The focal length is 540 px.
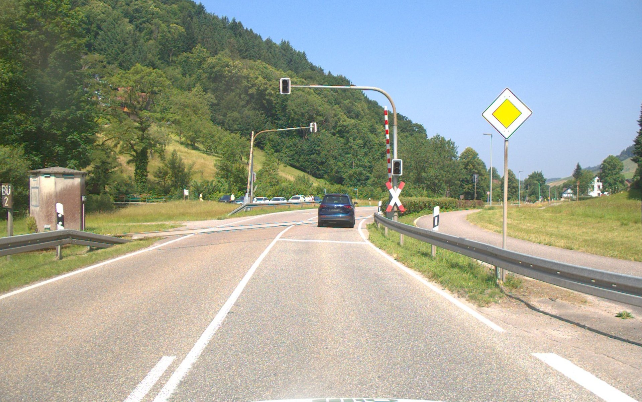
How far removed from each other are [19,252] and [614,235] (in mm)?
15277

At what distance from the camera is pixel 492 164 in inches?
1721

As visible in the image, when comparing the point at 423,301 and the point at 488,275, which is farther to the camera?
the point at 488,275

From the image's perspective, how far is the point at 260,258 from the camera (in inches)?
522

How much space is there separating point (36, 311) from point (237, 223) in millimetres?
21295

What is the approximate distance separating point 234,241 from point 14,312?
1103 centimetres

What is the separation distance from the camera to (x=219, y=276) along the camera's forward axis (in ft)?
33.4

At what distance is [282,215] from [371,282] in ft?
93.2

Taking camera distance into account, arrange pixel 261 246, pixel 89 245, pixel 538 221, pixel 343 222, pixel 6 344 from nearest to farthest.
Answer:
1. pixel 6 344
2. pixel 89 245
3. pixel 261 246
4. pixel 538 221
5. pixel 343 222

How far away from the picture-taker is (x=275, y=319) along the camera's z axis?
22.5ft

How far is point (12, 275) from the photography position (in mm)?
9441

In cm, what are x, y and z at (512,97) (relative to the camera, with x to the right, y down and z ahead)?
(305, -155, 884)

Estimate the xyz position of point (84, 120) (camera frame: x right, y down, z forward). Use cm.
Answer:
(-2003, -610, 4462)

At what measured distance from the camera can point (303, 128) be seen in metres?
39.1

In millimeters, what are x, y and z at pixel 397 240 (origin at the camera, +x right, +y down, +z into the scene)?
(2372, 1360, 17913)

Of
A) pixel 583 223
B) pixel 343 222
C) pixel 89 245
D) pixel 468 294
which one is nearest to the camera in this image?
pixel 468 294

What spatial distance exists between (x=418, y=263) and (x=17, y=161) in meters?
28.3

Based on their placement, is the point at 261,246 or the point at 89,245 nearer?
the point at 89,245

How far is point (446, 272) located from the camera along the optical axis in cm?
1018

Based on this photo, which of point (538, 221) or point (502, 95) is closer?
point (502, 95)

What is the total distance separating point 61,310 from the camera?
704 cm

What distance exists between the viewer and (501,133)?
9.05 m

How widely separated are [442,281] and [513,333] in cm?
344
